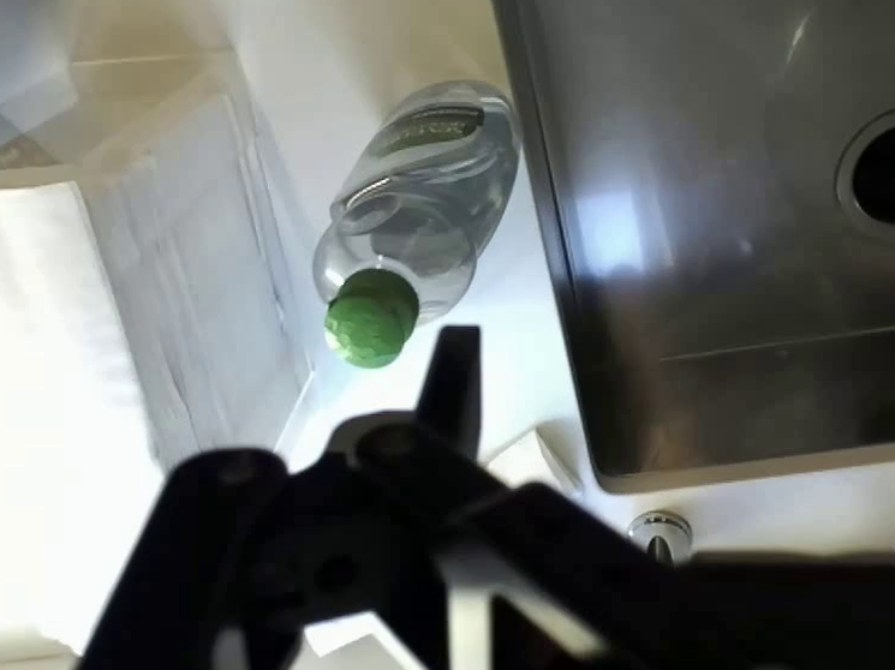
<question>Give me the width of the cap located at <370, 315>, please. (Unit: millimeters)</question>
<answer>roughly 29 millimeters</answer>
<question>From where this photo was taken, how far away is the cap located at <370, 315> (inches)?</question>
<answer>About 12.0 inches from the camera.</answer>
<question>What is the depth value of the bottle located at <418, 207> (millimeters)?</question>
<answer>Looks like 349 millimeters.</answer>
